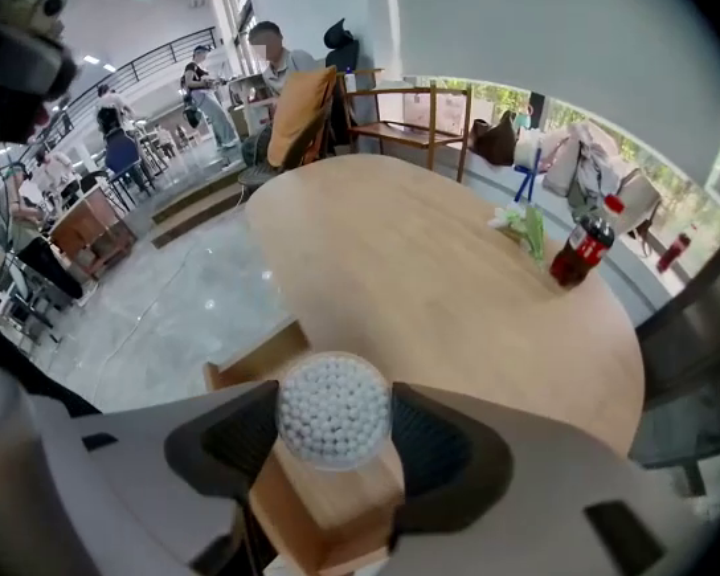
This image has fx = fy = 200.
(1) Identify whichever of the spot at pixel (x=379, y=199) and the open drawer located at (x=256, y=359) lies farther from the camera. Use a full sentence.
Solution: Measured from the camera, the farther of the spot at pixel (x=379, y=199) and the open drawer located at (x=256, y=359) is the spot at pixel (x=379, y=199).
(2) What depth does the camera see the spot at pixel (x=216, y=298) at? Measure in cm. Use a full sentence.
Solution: The spot at pixel (x=216, y=298) appears at a camera distance of 86.7 cm.
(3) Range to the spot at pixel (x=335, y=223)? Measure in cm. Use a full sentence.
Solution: From the viewpoint of this photo, the spot at pixel (x=335, y=223) is 40.2 cm away.
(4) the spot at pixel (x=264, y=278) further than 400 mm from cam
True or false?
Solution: True.
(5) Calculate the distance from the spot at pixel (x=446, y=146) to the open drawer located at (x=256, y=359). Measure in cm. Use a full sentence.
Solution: The distance separating the spot at pixel (x=446, y=146) and the open drawer located at (x=256, y=359) is roughly 128.8 cm.
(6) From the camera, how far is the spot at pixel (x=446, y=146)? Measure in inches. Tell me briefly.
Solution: The spot at pixel (x=446, y=146) sits 36.9 in from the camera.
